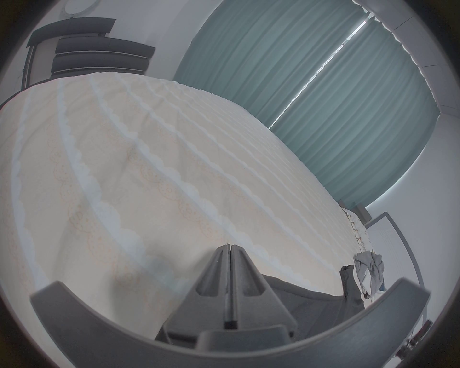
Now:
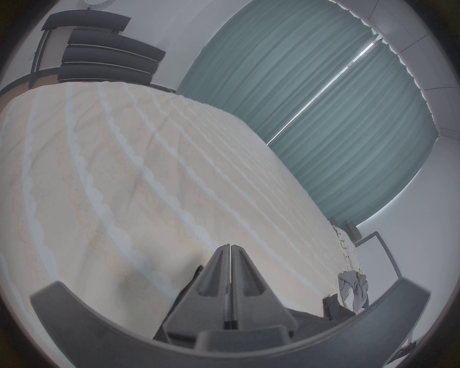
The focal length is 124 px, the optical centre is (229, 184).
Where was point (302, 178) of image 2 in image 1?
[307, 161]
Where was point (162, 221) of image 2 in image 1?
[159, 194]
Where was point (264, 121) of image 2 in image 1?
[263, 106]
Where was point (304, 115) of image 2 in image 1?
[304, 97]
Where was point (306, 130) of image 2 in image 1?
[307, 111]
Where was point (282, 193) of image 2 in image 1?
[291, 172]
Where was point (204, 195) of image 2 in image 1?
[208, 169]
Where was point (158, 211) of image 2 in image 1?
[154, 183]
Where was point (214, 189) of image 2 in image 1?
[219, 163]
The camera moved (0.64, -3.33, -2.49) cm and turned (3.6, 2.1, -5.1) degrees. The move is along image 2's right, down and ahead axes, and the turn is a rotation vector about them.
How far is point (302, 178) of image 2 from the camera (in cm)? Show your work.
Match in image 1: (307, 161)
Lens distortion: too large to triangulate
Depth by eye ≈ 138.2 cm
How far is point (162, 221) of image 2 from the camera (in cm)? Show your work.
Match in image 1: (159, 194)
Lens distortion: too large to triangulate
Depth by eye ≈ 13.3 cm
